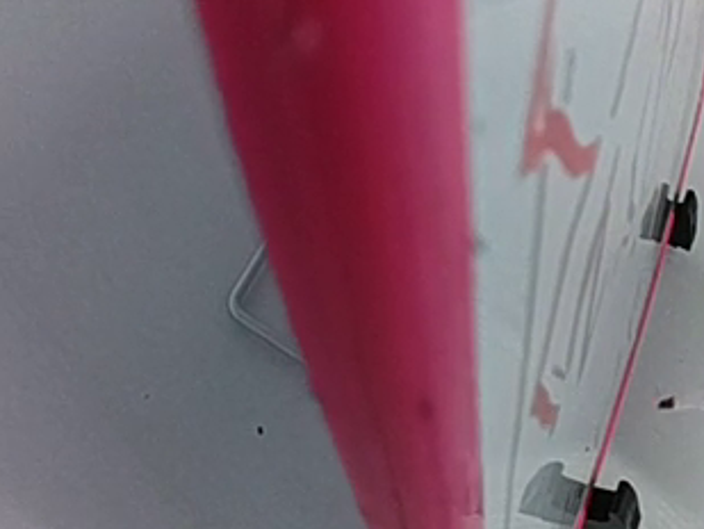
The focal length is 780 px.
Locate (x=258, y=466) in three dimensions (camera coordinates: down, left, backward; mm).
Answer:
(69, 33, -259)

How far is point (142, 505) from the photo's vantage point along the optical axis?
0.242m

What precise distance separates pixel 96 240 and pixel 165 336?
0.047 metres

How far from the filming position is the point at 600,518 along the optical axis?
25.3 centimetres

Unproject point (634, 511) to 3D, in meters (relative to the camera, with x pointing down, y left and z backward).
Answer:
(0.090, -0.099, -0.256)

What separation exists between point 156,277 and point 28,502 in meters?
0.096

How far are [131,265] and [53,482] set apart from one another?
3.40 inches

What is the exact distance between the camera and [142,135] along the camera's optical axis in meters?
0.316

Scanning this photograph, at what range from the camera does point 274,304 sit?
0.958 feet

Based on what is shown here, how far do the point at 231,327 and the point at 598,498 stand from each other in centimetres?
14.6

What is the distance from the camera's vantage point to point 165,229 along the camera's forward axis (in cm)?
29.6

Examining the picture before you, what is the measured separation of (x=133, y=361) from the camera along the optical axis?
0.267m

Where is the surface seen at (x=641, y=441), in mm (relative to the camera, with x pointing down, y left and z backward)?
(74, -119, -300)

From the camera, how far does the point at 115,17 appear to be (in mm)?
346

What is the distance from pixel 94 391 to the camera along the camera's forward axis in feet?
0.845

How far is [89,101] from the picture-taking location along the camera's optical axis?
1.041 feet

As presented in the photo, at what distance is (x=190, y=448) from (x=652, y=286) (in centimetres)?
22.2
